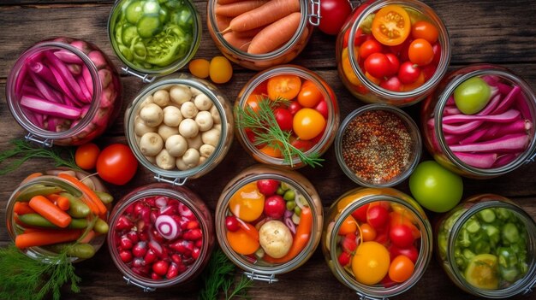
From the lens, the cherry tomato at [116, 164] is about 72.1 cm away.
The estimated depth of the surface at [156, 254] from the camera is 70.6 cm.
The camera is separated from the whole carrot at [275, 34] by 68.4 cm.
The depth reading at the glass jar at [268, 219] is 70.3 cm.
